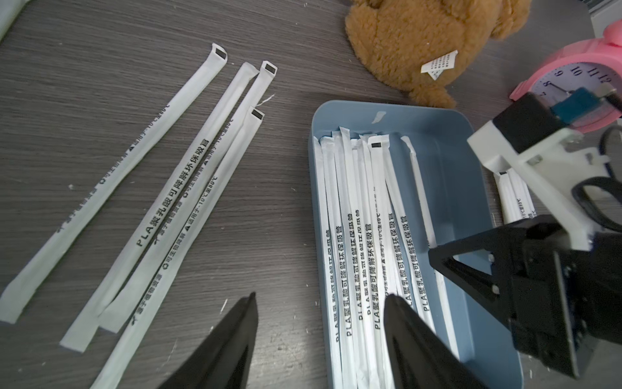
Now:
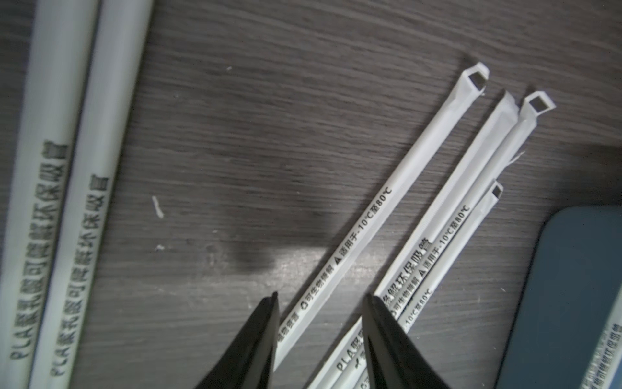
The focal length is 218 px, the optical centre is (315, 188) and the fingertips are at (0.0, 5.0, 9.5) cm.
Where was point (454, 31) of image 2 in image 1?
[205, 35]
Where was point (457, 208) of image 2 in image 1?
[225, 121]
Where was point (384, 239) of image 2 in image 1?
[176, 143]
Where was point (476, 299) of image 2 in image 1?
[270, 196]
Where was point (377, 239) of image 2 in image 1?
[169, 142]
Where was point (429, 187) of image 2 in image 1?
[206, 111]
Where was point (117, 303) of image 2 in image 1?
out of view
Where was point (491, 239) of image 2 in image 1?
[268, 149]
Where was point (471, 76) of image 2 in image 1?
[216, 51]
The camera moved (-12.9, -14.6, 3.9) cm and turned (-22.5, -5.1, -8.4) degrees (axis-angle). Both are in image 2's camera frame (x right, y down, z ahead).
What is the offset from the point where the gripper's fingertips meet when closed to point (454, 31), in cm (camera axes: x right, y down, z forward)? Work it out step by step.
Match in image 1: (205, 35)
Lens distortion: small
With the camera's turn undone = (205, 35) rotated by (22.5, 5.1, 8.4) degrees = (220, -165)
Disparity in x = 220 - 454 = -234 px
Pixels from centre = 220 - 315 = -95 px
Depth = (focal length * move right - pixels from centre * move ahead) / disparity = (218 * (-12.9) - (-95) * 3.9) / (-234) = (-2812.2 - (-370.5)) / (-234) = -2441.7 / (-234) = 10.4 cm
Right of the camera ≈ 6.7 cm
Down from the camera ≈ -7.0 cm
Offset = (right, down, depth) - fingertips = (6.7, -7.0, 10.4) - (0.0, 5.0, 9.5) = (6.7, -12.0, 0.9) cm
Between the fingers? no
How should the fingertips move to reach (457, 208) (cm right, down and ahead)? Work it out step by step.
Match in image 1: (225, 121)
Lens distortion: small
With the camera's turn undone = (225, 121) rotated by (22.5, 5.1, 8.4) degrees = (248, -2)
Disparity in y = -2 - 208 = -210 px
Pixels from centre = -2 - 188 = -190 px
Depth = (focal length * move down - pixels from centre * move ahead) / disparity = (218 * (-14.6) - (-190) * 3.9) / (-210) = (-3182.8 - (-741)) / (-210) = -2441.8 / (-210) = 11.6 cm
Right of the camera = (x - centre x) * depth / focal length = (457 - 315) * 11.6 / 218 = 7.6 cm
Down from the camera = (y - centre y) * depth / focal length = (208 - 188) * 11.6 / 218 = 1.1 cm
Offset = (right, down, depth) - fingertips = (7.6, 1.1, 11.6) - (0.0, 5.0, 9.5) = (7.6, -3.9, 2.1) cm
Between the fingers? no
